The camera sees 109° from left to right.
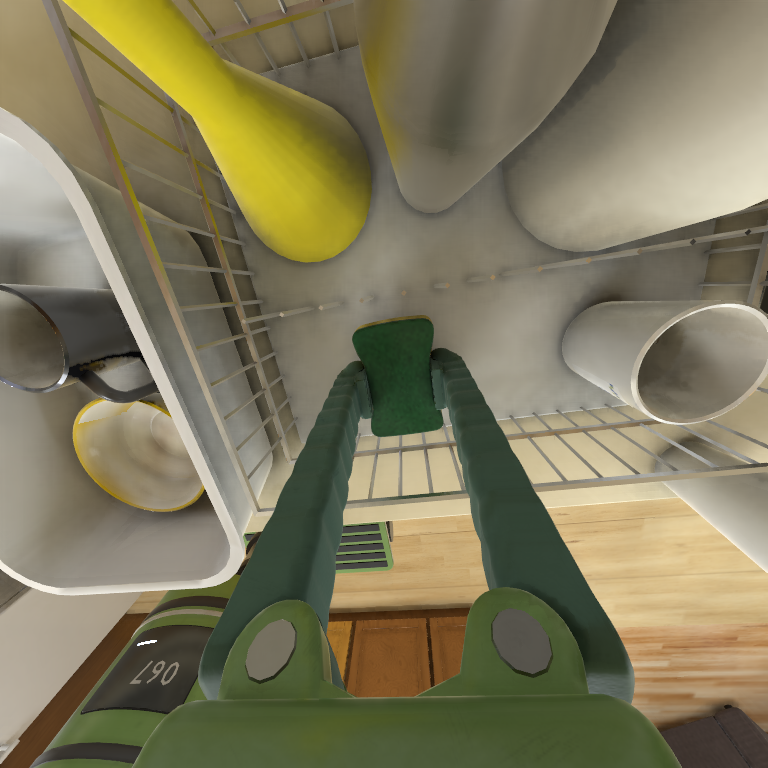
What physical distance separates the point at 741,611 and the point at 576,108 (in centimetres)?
293.8

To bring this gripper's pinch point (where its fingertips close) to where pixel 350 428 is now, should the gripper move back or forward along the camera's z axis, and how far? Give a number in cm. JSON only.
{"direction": "back", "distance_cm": 7.6}

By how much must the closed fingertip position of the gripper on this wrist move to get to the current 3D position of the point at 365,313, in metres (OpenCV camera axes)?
(-0.032, -0.066, 0.034)

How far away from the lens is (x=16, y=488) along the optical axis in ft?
0.88

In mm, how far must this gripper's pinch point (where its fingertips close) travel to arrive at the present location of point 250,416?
175

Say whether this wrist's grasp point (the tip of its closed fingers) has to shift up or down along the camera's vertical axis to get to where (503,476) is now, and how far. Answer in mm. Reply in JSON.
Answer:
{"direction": "down", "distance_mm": 34}

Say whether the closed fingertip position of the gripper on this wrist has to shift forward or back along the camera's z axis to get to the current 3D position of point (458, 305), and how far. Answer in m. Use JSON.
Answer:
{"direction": "forward", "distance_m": 0.026}

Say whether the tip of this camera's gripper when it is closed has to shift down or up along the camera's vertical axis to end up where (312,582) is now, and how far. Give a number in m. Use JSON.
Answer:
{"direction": "down", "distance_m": 0.057}

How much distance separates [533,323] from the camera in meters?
0.26

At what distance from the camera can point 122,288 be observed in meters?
0.16

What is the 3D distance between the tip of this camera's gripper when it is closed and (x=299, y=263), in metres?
0.15

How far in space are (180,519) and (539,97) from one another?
0.44 meters

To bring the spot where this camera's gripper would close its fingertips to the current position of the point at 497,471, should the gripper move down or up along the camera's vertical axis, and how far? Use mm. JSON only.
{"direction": "down", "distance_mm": 33}

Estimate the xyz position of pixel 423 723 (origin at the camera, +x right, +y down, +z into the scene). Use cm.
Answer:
(0.5, 4.3, 3.4)

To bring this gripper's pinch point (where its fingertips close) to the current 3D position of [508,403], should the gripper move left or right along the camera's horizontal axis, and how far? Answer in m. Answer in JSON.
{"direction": "right", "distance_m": 0.119}

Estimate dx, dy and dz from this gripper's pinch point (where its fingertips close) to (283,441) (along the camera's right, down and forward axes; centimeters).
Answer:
(-11.5, 6.2, 3.8)

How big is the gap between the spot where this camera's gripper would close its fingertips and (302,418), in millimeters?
140

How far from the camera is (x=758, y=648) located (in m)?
1.72

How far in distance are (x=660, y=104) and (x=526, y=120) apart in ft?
0.23

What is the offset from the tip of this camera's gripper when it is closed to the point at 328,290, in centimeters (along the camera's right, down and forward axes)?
(-6.8, -8.6, 2.9)
